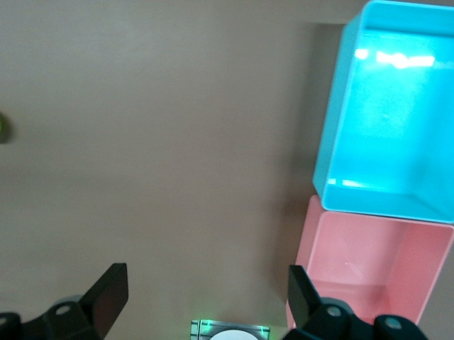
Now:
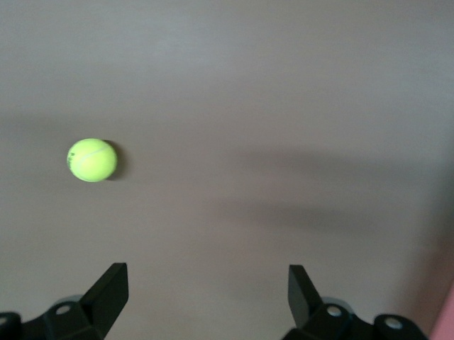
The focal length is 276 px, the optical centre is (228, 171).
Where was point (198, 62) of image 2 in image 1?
[74, 50]
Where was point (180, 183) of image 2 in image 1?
[72, 150]
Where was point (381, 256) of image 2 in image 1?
[242, 208]
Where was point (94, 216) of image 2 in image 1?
[5, 181]
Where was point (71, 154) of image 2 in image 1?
out of view
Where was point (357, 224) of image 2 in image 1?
[219, 181]
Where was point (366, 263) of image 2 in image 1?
[231, 215]
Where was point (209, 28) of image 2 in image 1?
[79, 22]
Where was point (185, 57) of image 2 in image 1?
[62, 46]
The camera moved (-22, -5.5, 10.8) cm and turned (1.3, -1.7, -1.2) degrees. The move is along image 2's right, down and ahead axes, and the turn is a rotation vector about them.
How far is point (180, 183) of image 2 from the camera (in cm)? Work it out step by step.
Same point in image 1: (72, 150)
Lens distortion: small
With the camera's turn undone = (72, 150) rotated by (-1.3, 1.7, 1.2) degrees = (83, 153)
Parallax in x = 83 - 180 = -97 px
Pixels from centre = 83 - 228 = -145 px
Depth = (focal length × move right - pixels from centre × move ahead) / parallax = (276 × (-22) - (-145) × 10.8) / (-97) = (-6072 - (-1566)) / (-97) = -4506 / (-97) = 46.5 cm
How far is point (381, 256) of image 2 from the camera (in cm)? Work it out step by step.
Same point in image 1: (242, 208)
Lens distortion: small
With the camera's turn undone = (242, 208) rotated by (-1.3, 1.7, 1.2) degrees = (249, 215)
Parallax in x = 249 - 381 = -132 px
Pixels from centre = 249 - 228 = 21 px
Depth = (focal length × move right - pixels from centre × move ahead) / parallax = (276 × (-22) - 21 × 10.8) / (-132) = (-6072 - 226.8) / (-132) = -6298.8 / (-132) = 47.7 cm
